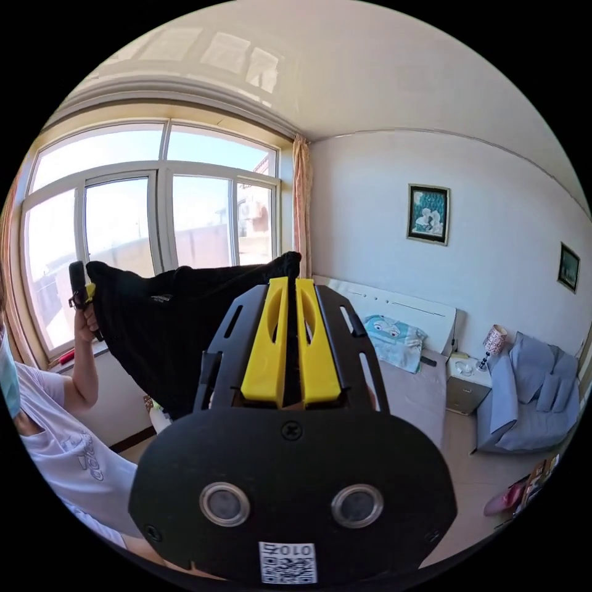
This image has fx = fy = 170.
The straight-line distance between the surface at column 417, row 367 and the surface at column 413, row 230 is 1.347 m.
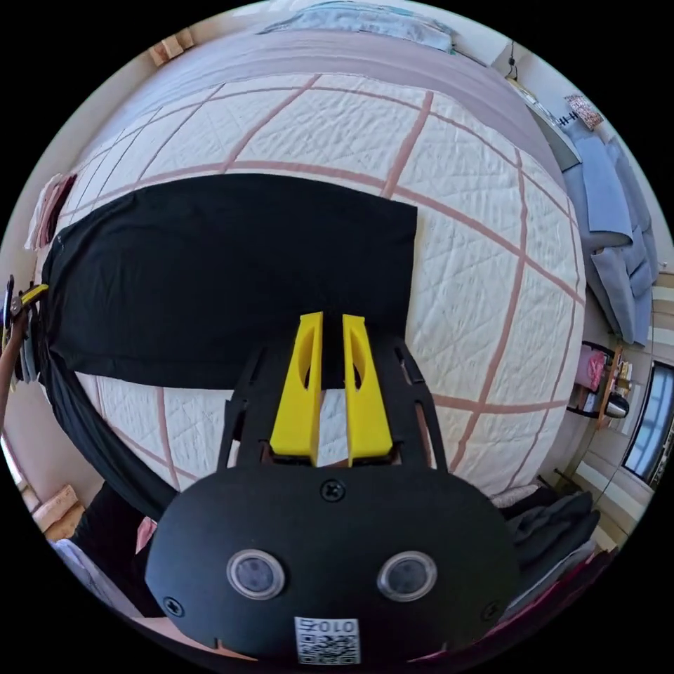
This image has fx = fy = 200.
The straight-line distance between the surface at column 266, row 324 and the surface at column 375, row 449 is 0.134 m.
